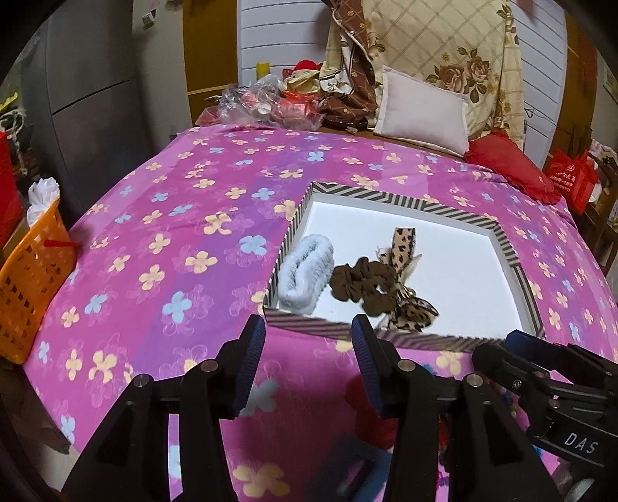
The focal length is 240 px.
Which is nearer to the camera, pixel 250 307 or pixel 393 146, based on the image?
pixel 250 307

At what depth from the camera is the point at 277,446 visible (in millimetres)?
146

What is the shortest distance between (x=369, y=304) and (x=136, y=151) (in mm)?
1388

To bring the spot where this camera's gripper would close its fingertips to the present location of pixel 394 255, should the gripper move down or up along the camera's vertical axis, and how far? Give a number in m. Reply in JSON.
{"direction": "up", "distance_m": 0.039}

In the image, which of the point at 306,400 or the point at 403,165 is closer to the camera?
the point at 306,400

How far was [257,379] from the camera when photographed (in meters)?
0.187

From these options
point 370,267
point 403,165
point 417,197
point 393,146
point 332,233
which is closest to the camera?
point 370,267

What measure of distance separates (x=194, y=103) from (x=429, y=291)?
1.430m

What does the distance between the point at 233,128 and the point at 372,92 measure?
570 millimetres

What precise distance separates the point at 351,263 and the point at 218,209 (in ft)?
0.754

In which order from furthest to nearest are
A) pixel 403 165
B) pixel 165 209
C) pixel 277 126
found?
pixel 277 126
pixel 403 165
pixel 165 209

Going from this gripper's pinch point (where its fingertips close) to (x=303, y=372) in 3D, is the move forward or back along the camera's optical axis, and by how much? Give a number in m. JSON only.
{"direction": "forward", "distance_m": 0.063}

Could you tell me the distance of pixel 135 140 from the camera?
0.907 metres

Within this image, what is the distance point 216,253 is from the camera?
0.957 ft

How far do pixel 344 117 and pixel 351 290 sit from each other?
0.758 m

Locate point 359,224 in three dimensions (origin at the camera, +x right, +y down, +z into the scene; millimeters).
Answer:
(72, -50, 333)

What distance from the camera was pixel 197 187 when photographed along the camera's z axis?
0.412m

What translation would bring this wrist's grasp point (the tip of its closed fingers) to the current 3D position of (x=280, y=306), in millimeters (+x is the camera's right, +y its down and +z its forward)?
(-25, 6, 76)

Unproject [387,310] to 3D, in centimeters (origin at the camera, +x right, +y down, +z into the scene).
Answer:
(7.7, 5.0, 22.1)

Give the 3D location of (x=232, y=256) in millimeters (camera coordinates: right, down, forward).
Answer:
(-96, -4, 289)

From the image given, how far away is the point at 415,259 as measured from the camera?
286mm

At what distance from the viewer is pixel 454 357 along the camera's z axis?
19.7cm

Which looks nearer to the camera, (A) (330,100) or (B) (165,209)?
(B) (165,209)

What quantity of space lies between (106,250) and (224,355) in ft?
1.216

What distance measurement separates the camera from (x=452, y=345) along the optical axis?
186mm

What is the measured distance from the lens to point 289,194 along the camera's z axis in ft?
1.285

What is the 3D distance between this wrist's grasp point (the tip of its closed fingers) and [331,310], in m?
0.111
